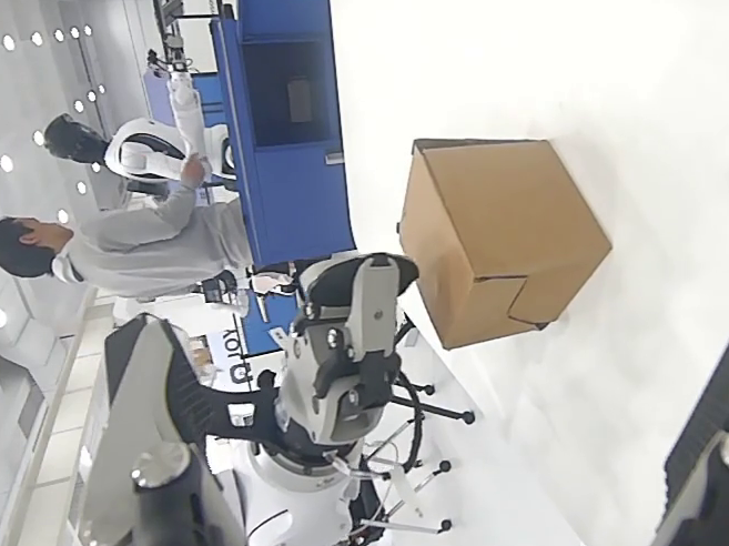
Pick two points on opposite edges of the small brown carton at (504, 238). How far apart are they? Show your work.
Actual span ≈ 11.1 cm
Opposite edges: (482, 140), (526, 331)
Apparent span = √((526 − 482)² + (331 − 140)²) = 196 px
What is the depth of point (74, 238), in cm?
154.6
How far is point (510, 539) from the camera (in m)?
2.05
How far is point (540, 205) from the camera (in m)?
0.28
